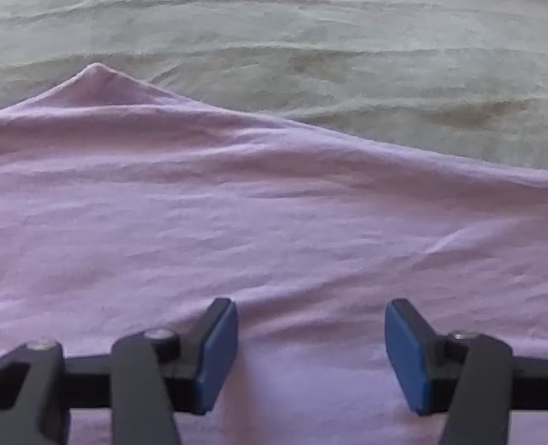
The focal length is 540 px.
> Tell me the distance between the surface at 494,399 and the surface at 35,3.
0.318 metres
> Find the distance between the surface at 260,68 and the camera.
0.271 metres
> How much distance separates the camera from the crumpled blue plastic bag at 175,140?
no crumpled blue plastic bag in this image
